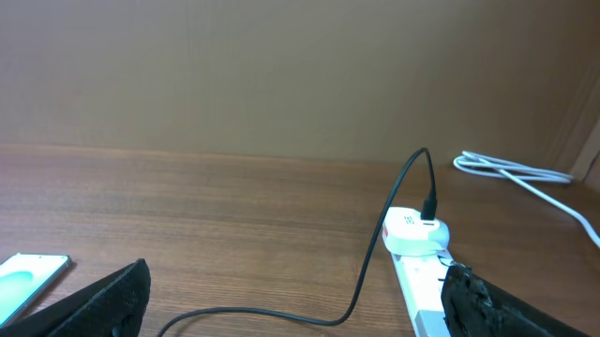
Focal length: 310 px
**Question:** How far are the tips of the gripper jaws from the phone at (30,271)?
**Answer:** approx. 37cm

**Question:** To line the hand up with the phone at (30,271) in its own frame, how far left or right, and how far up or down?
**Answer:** 28cm to the left, then 16cm down

